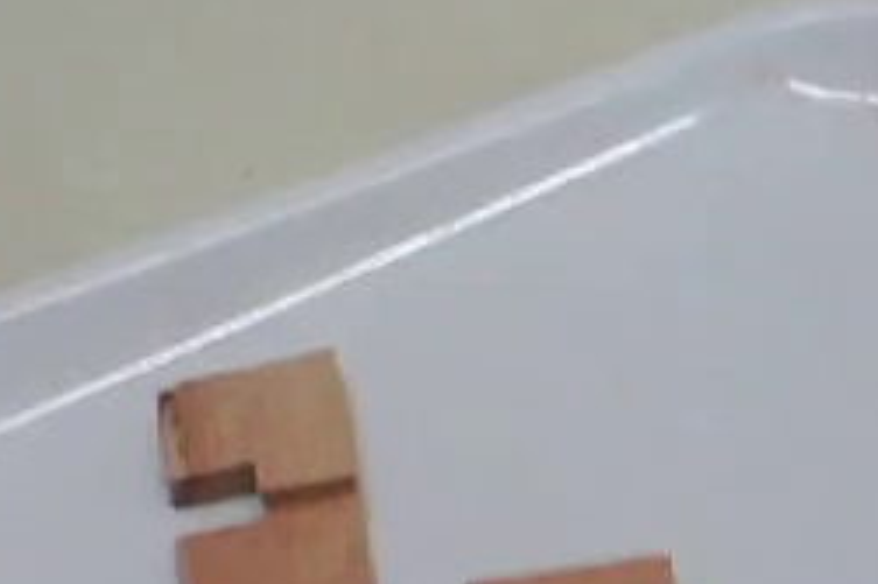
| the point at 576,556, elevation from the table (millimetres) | 0 |
